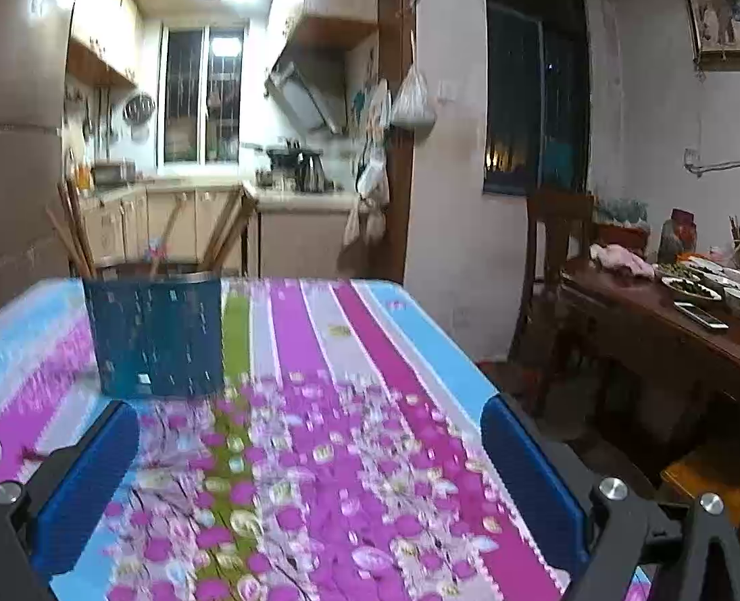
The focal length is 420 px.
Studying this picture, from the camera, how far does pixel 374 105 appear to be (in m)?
1.634

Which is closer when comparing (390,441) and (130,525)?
(130,525)

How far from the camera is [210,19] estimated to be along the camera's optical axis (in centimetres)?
285.2

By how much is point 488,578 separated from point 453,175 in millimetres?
1624

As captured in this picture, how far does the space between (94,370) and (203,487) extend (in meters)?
0.250

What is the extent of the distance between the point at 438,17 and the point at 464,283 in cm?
117.8

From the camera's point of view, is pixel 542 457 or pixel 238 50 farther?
pixel 238 50

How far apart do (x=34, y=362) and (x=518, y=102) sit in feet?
6.775

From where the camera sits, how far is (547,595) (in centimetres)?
22.1

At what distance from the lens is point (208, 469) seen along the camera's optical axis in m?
0.319

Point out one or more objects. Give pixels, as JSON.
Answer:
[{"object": "wooden dining table", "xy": [714, 335]}]

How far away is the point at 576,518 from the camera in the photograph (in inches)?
2.49

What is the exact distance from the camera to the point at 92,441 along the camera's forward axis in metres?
0.076

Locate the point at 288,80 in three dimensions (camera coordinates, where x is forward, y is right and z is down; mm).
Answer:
(2456, -504, -1479)

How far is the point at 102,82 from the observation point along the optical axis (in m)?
2.352

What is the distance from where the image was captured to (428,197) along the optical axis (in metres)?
1.658

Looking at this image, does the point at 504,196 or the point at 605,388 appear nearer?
the point at 605,388

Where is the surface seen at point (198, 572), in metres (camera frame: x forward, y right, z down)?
(0.218, -0.108, 0.188)
